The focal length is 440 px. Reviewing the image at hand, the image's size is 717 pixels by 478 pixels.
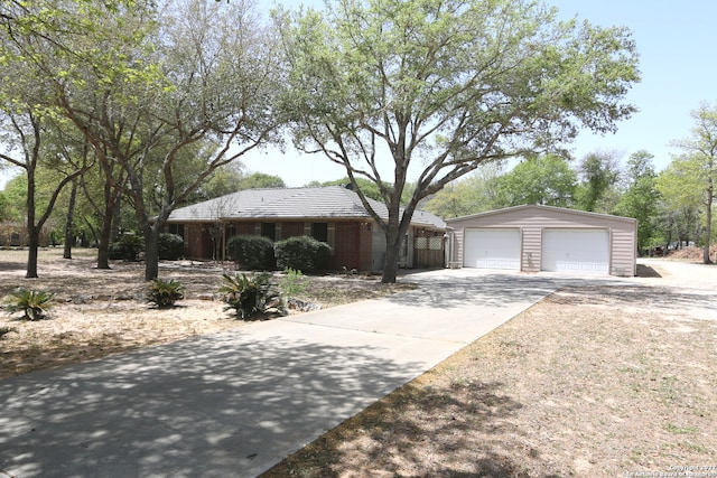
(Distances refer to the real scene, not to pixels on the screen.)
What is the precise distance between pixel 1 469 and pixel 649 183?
57904mm

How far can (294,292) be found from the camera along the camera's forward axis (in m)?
9.63

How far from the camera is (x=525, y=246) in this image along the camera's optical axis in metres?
22.0

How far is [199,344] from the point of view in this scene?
6363 millimetres

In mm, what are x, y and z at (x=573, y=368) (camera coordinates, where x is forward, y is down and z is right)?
(5273, 1562, 2579)

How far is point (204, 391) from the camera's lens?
4.37m

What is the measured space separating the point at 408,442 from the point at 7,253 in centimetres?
3909

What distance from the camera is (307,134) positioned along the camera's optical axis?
583 inches

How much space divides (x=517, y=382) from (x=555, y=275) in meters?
16.5

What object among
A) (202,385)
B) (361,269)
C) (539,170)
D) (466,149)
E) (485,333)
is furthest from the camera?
(539,170)

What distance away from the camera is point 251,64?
13.1m

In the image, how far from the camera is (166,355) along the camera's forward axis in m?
5.73

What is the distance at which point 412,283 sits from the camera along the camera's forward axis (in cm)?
1553

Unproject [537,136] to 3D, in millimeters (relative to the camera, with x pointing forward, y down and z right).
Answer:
(14500, -3407, 5907)

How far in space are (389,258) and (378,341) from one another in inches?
351

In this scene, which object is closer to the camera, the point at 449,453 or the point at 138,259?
the point at 449,453

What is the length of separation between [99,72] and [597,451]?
30.5 ft

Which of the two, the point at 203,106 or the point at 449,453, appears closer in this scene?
the point at 449,453

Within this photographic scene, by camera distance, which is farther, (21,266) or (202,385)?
(21,266)

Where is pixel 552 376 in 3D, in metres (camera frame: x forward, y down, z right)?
(4.95, 1.56, 2.19)

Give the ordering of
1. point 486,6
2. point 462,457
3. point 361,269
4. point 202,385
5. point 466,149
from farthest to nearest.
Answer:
1. point 361,269
2. point 466,149
3. point 486,6
4. point 202,385
5. point 462,457

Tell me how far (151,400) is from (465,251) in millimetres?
21008

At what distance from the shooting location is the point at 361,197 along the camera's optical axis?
16.6 m
